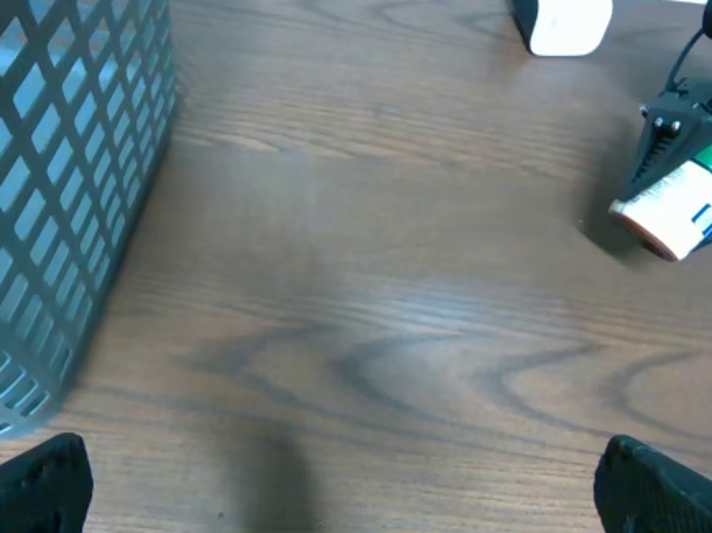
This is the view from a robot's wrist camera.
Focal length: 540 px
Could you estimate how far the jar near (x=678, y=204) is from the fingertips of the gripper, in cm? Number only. 37.7
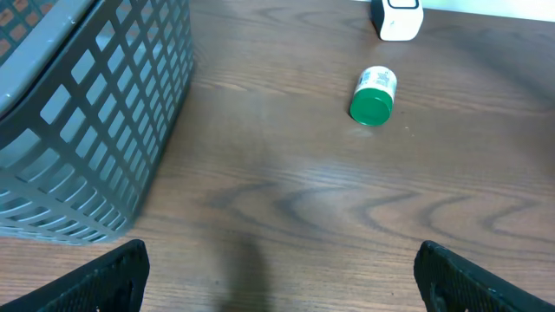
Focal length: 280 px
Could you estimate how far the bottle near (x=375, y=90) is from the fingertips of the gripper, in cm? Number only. 41.1
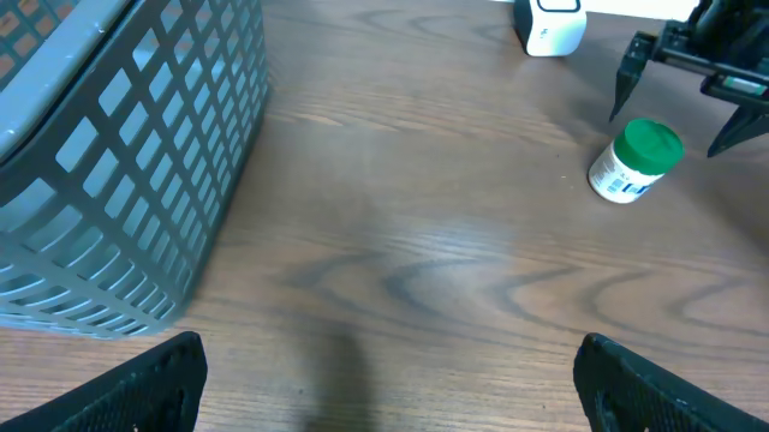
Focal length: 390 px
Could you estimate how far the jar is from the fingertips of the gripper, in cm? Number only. 44.0
